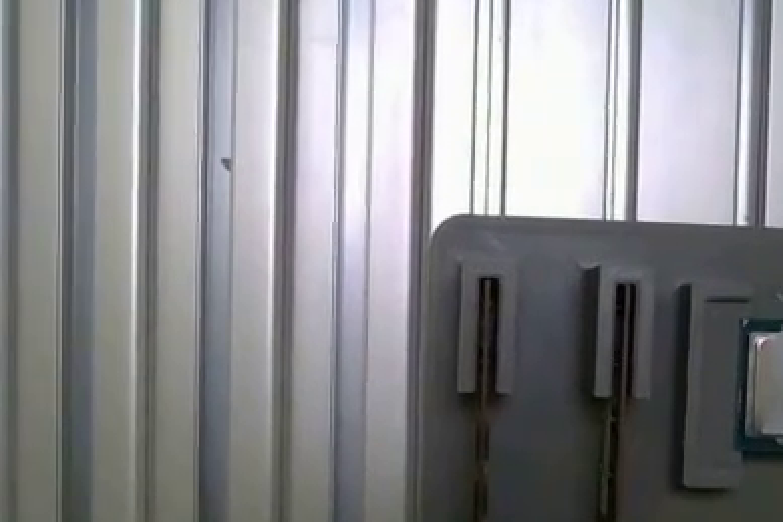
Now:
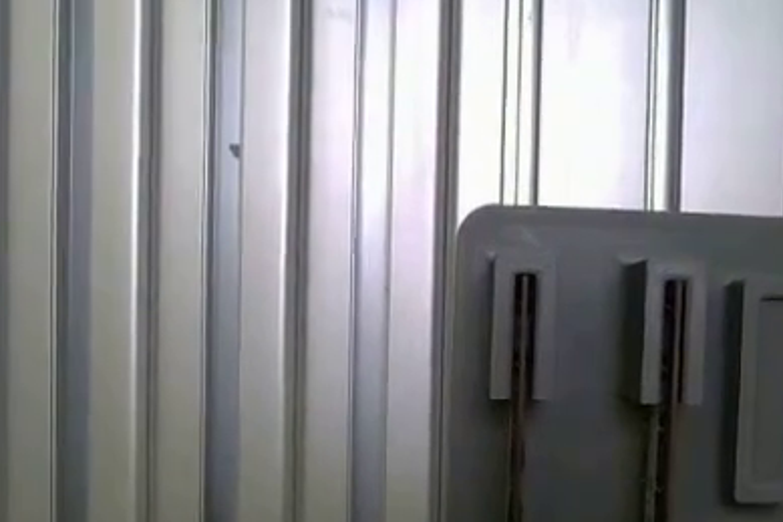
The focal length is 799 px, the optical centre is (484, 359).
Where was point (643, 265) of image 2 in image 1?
[596, 270]
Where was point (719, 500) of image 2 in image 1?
[669, 486]
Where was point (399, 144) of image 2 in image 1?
[377, 158]
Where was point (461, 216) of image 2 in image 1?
[435, 224]
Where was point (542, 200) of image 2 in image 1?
[509, 209]
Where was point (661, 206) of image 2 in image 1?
[619, 215]
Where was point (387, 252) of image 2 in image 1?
[366, 258]
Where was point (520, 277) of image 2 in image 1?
[483, 281]
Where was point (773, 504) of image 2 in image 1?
[720, 489]
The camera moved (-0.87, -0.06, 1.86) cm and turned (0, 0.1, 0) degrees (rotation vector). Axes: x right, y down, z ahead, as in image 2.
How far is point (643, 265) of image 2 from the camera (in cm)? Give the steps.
In image 1: (596, 270)
Lens distortion: small
Without the rotation = (596, 270) rotated by (0, -0.1, 0) degrees = (595, 270)
Disparity in x = 595 - 643 = -48 px
Pixels from centre = 595 - 484 = 111 px
Depth = (focal length * move right - pixels from centre * move ahead) / disparity = (799 * (-0.87) - 111 * 1.86) / (-48) = (-695.13 - 206.46) / (-48) = -901.59 / (-48) = 18.8 cm
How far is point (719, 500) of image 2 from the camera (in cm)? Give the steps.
In image 1: (669, 486)
Lens distortion: small
Without the rotation = (669, 486) rotated by (0, -0.1, 0) degrees = (668, 486)
Disparity in x = 668 - 719 = -51 px
Pixels from centre = 668 - 484 = 184 px
Depth = (focal length * move right - pixels from centre * move ahead) / disparity = (799 * (-0.87) - 184 * 1.86) / (-51) = (-695.13 - 342.24) / (-51) = -1037.37 / (-51) = 20.3 cm
